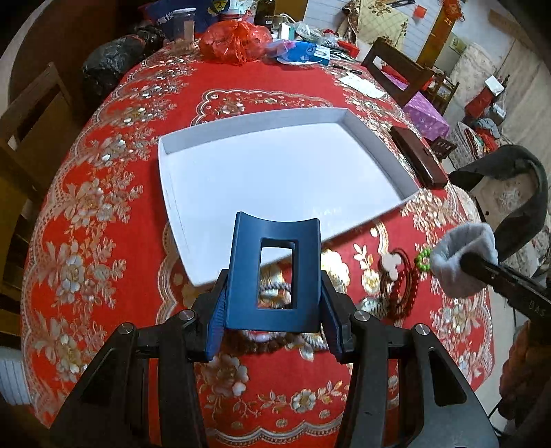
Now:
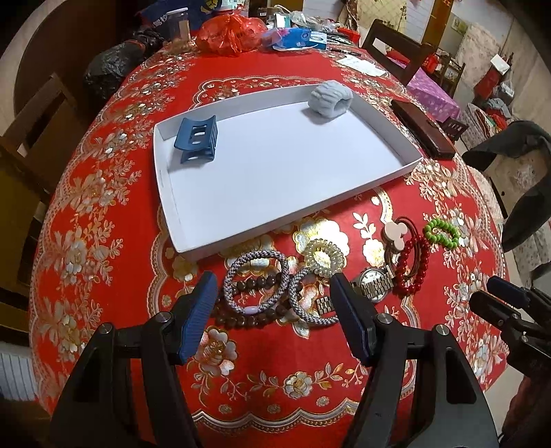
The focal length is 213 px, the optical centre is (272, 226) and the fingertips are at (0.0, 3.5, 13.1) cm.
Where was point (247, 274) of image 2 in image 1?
[258, 302]
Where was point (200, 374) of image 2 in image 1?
[213, 395]
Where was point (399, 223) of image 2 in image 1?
[394, 254]
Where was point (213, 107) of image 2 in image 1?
[220, 124]
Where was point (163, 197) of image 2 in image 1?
[170, 217]
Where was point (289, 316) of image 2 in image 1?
[296, 342]
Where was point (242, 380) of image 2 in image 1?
[253, 399]
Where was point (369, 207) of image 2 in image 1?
[368, 239]
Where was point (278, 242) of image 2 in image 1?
[286, 273]
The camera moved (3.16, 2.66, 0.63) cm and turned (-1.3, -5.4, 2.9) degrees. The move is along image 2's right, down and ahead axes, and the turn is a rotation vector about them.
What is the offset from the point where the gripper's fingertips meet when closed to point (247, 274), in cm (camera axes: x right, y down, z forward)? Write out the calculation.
In image 1: (258, 302)
Lens distortion: small
Without the rotation = (258, 302) rotated by (1.3, 5.4, -2.9) degrees = (282, 297)
Disparity in x = 282 − 247 = 35 px
Pixels from centre = 282 − 272 = 10 px
Depth = (focal length × move right − pixels from centre × move ahead) / disparity = (213 × 3.16 − 10 × 0.63) / 35 = (673.08 − 6.3) / 35 = 666.78 / 35 = 19.1 cm
Right of the camera = (x − centre x) × depth / focal length = (247 − 272) × 19.1 / 213 = -2.2 cm
Down from the camera = (y − centre y) × depth / focal length = (274 − 226) × 19.1 / 213 = 4.3 cm
From the fingertips = (right, down, depth) − fingertips = (-2.2, 4.3, 19.1) − (0.0, 3.5, 13.1) = (-2.2, 0.8, 6.0) cm
Between the fingers? no
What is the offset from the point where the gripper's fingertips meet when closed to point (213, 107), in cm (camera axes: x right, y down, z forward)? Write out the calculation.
In image 1: (220, 124)
Lens distortion: too large to triangulate
Depth ≈ 26.9 cm
Right of the camera ≈ -8.7 cm
Down from the camera ≈ -17.5 cm
From the fingertips = (right, down, depth) − fingertips = (-8.7, -17.5, 26.9) − (0.0, 3.5, 13.1) = (-8.7, -21.0, 13.8) cm
Between the fingers? no
